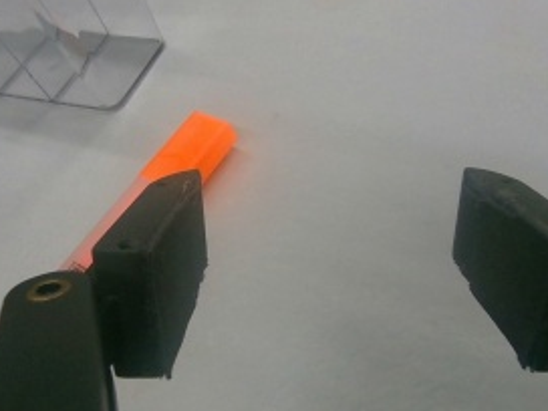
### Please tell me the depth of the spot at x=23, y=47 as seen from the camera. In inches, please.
8.3

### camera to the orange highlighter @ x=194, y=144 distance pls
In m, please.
0.189

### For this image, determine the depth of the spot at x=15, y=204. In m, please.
0.211

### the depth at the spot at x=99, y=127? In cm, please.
22.9

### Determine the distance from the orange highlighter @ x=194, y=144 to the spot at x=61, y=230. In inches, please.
2.8

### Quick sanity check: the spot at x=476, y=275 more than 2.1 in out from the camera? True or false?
True

